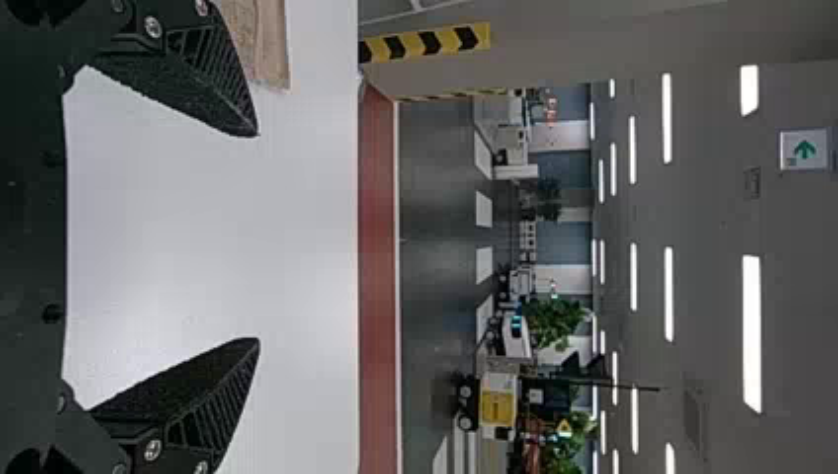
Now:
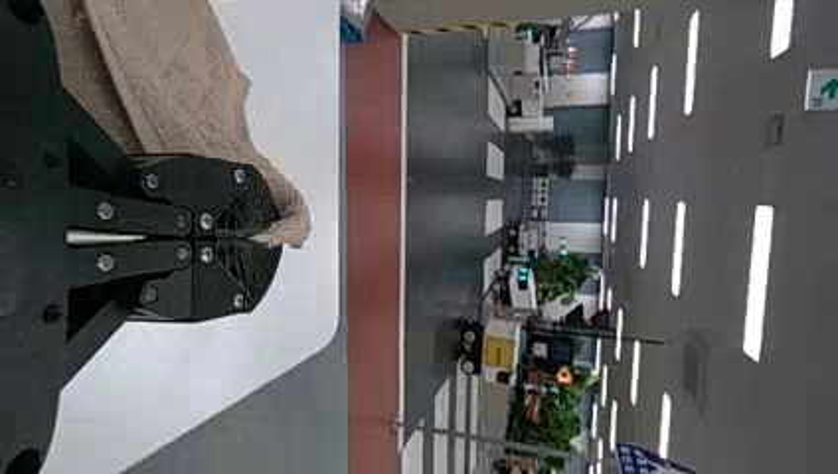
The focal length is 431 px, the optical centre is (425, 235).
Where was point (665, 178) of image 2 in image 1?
[650, 224]
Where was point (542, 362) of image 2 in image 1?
[538, 409]
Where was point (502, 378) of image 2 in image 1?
[501, 433]
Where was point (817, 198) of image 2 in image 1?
[801, 251]
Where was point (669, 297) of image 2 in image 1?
[663, 342]
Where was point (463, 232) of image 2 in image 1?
[455, 281]
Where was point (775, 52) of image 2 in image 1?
[745, 110]
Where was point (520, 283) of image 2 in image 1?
[513, 331]
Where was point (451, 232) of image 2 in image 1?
[444, 285]
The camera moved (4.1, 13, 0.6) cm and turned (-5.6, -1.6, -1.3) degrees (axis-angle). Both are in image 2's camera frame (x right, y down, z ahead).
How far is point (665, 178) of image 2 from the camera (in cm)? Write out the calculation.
Match in image 1: (650, 224)
Lens distortion: small
With the camera's turn undone = (650, 224) rotated by (5.6, 1.6, 1.3) degrees = (668, 186)
Disparity in y = 186 - 178 = 8 px, too small to triangulate
Depth by eye ~ 675.1 cm
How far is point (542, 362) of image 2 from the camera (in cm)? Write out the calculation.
Match in image 1: (538, 409)
Lens distortion: small
With the camera's turn undone = (538, 409) rotated by (5.6, 1.6, 1.3) degrees = (543, 365)
Disparity in y = 365 - 362 = 3 px, too small to triangulate
Depth by eye ~ 1337.6 cm
